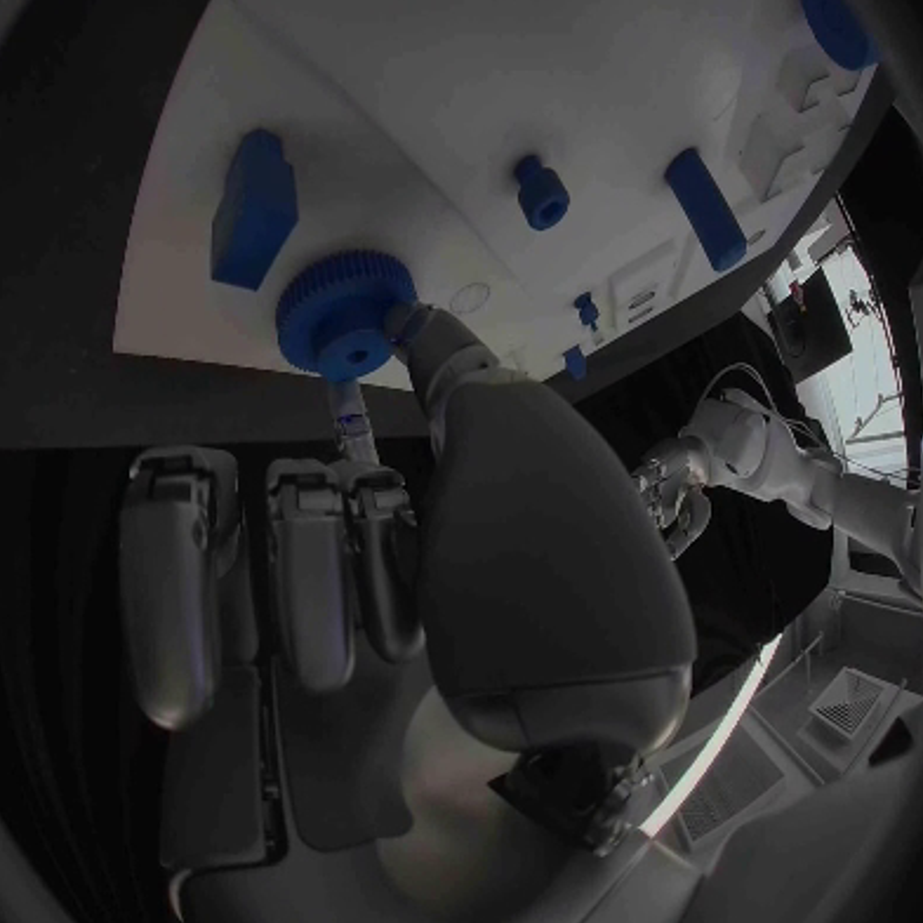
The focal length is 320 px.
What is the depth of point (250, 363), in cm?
13.6
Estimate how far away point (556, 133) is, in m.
0.069
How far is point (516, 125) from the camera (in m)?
0.066
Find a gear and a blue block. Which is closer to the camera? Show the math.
Gear: at (344, 314), depth ~ 11.0 cm
Blue block: at (253, 210), depth ~ 4.9 cm
Comparison: 4.9 < 11.0
Answer: blue block
